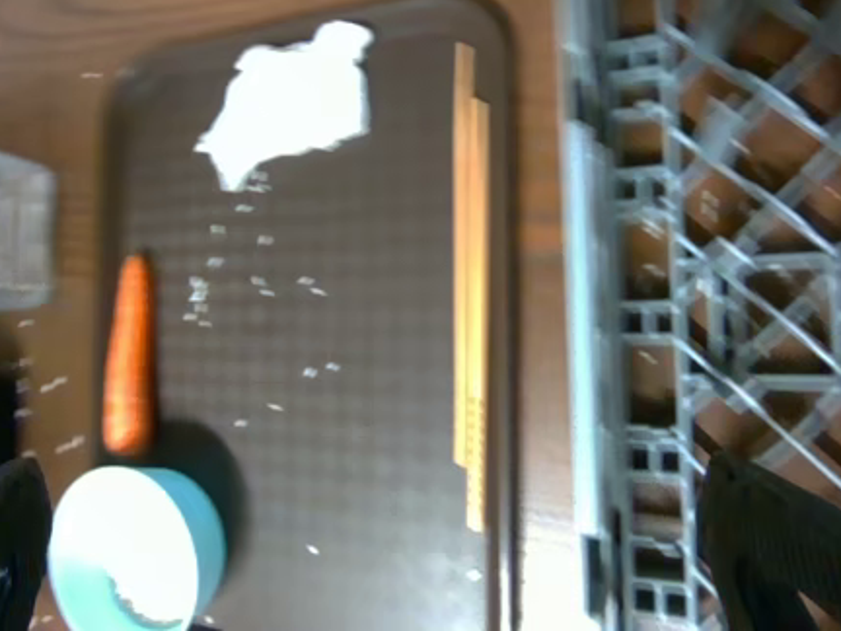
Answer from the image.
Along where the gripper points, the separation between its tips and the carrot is 299 mm.
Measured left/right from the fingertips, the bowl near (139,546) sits 161 mm left.
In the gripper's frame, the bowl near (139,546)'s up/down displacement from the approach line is 268 mm down.
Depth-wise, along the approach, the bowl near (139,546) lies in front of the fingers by 235 mm.
